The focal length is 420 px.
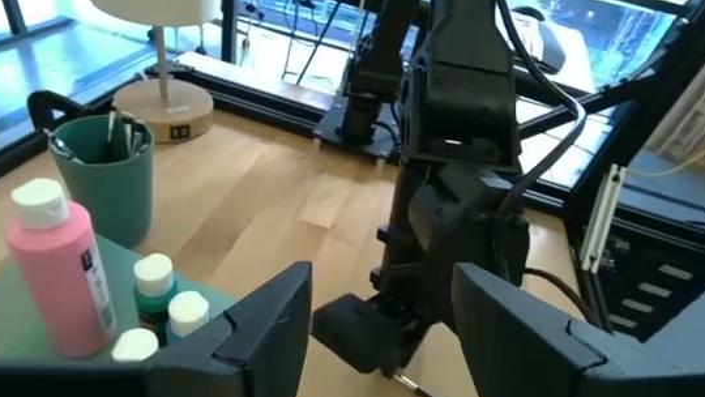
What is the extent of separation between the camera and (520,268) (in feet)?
0.84

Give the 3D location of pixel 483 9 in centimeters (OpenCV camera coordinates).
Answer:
(9.3, -13.4, 30.4)

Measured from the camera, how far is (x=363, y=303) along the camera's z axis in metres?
0.34

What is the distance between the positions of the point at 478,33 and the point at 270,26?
272.0 cm

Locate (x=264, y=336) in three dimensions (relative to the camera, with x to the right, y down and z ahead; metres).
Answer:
(-0.014, 0.022, 0.066)

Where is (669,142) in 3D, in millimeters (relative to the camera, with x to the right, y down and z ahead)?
(2342, -409, 3164)

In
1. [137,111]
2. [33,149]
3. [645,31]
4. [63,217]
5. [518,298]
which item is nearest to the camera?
[518,298]

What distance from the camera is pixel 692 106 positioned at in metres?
3.01

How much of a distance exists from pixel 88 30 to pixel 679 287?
3.38 m

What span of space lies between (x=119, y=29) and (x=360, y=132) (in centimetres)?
296.3

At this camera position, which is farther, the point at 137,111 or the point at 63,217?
the point at 137,111

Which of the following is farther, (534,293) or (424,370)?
(534,293)

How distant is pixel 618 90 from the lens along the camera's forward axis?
0.55 m

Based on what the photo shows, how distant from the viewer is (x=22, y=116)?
6.373ft

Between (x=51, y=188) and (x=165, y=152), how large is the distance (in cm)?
33.4

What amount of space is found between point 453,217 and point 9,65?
2.88 m

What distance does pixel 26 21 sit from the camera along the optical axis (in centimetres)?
268.9

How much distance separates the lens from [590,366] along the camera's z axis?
0.06 m

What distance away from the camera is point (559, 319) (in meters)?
0.07

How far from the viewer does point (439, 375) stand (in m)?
0.41

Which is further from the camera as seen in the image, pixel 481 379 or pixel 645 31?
pixel 645 31

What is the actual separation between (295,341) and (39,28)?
3.45 m

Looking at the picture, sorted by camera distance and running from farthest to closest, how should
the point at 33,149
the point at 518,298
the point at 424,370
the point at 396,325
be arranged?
the point at 33,149, the point at 424,370, the point at 396,325, the point at 518,298
